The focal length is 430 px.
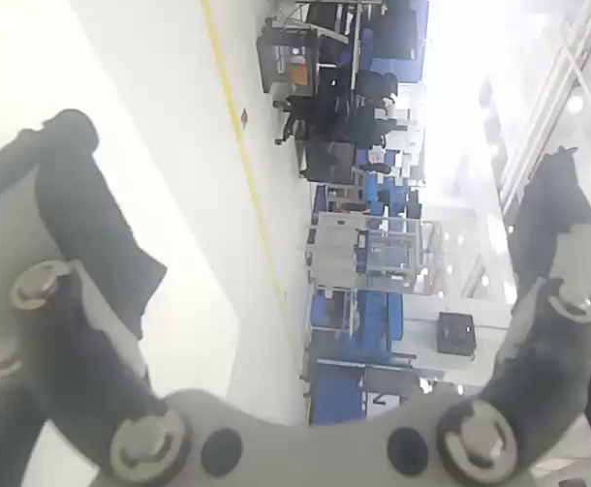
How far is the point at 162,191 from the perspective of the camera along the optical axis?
0.557 meters

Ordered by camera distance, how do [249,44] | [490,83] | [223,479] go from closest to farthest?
[223,479], [249,44], [490,83]

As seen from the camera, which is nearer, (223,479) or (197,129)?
(223,479)

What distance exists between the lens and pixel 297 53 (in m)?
2.959

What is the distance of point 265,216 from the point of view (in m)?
3.704

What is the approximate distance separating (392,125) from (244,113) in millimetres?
2084

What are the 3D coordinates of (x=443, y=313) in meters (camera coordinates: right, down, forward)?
(1.978, 0.820, 5.925)

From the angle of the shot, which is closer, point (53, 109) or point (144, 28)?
point (53, 109)

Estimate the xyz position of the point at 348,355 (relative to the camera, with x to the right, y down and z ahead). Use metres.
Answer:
(0.707, 1.300, 5.910)

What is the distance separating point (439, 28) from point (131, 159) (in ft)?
17.501

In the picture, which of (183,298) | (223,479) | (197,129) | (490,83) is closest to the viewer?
(223,479)

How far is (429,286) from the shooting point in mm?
6349

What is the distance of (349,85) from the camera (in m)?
3.380

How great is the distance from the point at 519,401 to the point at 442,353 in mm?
6276

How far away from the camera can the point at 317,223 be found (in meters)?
5.814

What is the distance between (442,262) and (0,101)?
21.328 ft

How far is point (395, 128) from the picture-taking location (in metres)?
4.458

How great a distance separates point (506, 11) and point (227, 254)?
14.244 feet

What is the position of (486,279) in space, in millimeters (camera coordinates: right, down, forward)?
(2775, 427, 6294)

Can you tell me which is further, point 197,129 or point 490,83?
point 490,83

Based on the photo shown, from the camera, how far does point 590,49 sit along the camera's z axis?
4.317 metres

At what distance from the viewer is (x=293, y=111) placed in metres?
3.690

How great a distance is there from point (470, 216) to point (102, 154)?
632.1cm
